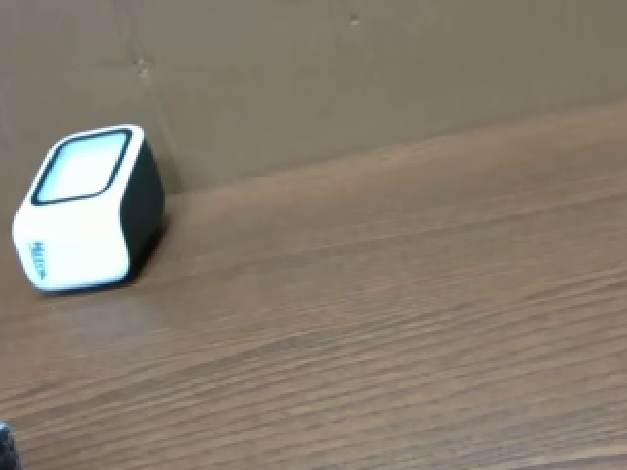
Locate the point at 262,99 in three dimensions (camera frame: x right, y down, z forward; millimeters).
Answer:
(-45, -123, 608)

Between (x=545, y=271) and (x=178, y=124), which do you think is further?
(x=178, y=124)

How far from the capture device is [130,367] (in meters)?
0.425

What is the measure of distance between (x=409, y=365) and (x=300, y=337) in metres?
0.076

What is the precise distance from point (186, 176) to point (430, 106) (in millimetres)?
240

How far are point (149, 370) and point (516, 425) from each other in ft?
0.734

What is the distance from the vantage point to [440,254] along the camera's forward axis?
17.49 inches

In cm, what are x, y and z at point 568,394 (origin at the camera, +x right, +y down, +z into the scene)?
(12.1, 7.6, 31.4)

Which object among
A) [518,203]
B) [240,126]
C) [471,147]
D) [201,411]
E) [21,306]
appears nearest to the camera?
[201,411]

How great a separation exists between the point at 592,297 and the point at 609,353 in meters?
0.046

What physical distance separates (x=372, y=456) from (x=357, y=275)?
0.155 metres

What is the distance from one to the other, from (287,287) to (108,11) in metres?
0.303

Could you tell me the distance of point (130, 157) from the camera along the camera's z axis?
53.1 centimetres

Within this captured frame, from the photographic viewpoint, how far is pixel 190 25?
1.898 ft

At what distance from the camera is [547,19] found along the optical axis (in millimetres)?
560

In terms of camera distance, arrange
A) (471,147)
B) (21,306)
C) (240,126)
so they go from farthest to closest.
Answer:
(240,126) > (471,147) > (21,306)

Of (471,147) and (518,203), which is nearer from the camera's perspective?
(518,203)

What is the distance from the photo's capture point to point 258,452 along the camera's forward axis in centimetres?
33.6

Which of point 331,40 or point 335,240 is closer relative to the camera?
point 335,240

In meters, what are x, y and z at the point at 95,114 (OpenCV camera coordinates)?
(-0.200, -0.112, 0.622)

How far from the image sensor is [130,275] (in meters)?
0.531

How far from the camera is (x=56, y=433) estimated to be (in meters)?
0.389

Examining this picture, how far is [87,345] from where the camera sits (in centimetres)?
45.9
